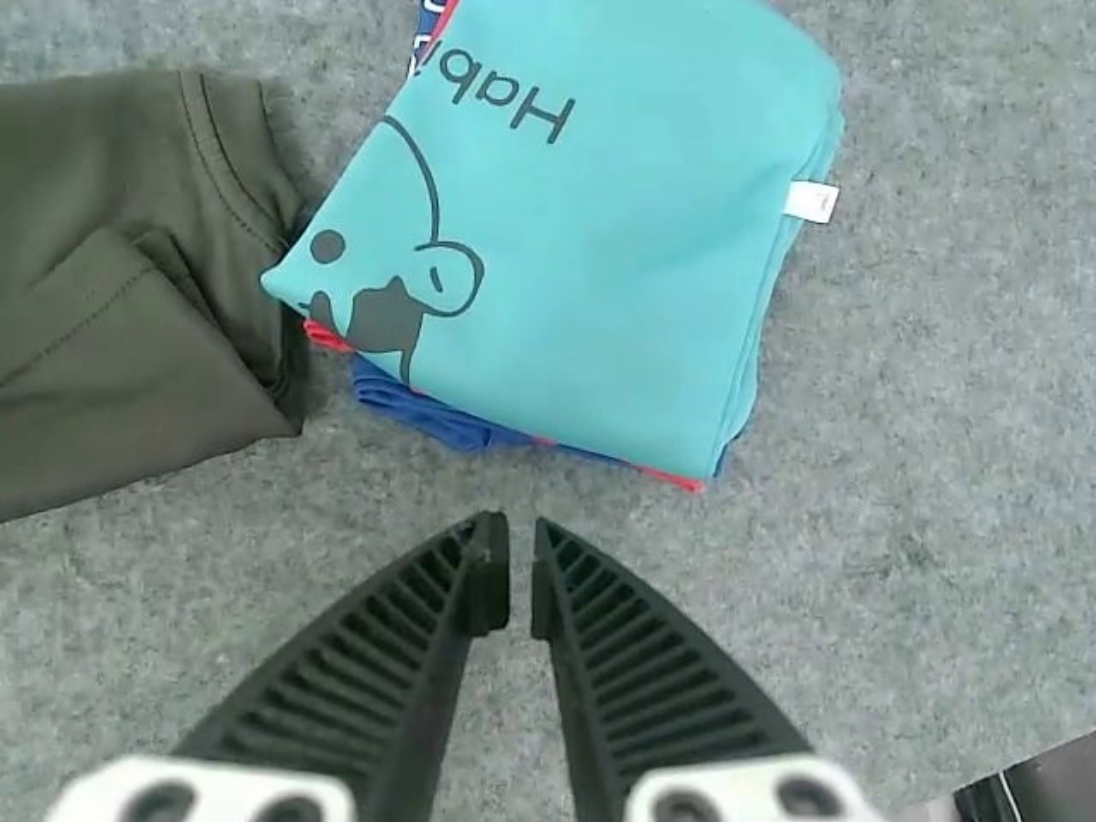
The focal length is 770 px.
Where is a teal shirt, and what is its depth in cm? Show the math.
Location: (583, 223)
Opposite edges: (374, 129), (772, 290)
Span in pixels = √((772 - 374)² + (290 - 129)²) = 429 px
Physical span ≈ 13.4 cm
Depth = focal length × physical span / span in pixels = 770 × 13.4 / 429 = 24.1 cm
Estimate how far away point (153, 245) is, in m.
0.268
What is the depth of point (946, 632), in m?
0.328
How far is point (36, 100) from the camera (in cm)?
26.3
